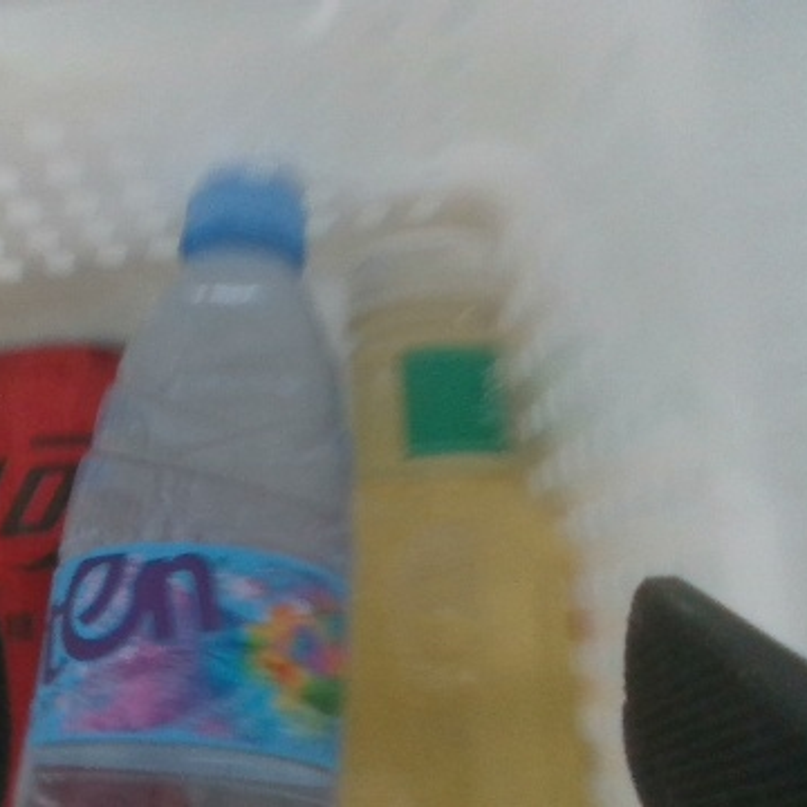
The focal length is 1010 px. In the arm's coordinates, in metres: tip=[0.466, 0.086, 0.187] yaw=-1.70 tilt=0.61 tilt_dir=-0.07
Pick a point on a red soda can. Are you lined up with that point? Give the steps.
Red soda can: at (12, 505)
Where the gripper would land if lowered vertically: (332, 647)
Gap right in the image ≈ -0.087 m
Gap up in the image ≈ 0.042 m
Image right, in the arm's axes = (cos(yaw), sin(yaw)) = (cos(-1.70), sin(-1.70)) = (-0.129, -0.992)
Image up, in the arm's axes = (-sin(yaw), cos(yaw)) = (0.992, -0.129)
Move = gap right * image right + gap up * image up = -0.087 * (-0.129, -0.992) + 0.042 * (0.992, -0.129) = (0.053, 0.081) m
Target = tip + move = (0.466, 0.086) + (0.053, 0.081) = (0.519, 0.167) m
Length of the move = sqrt(0.053^2 + 0.081^2) = 0.097 m
Lined up (within 0.02 m)? 0.097 >= 0.02, so no
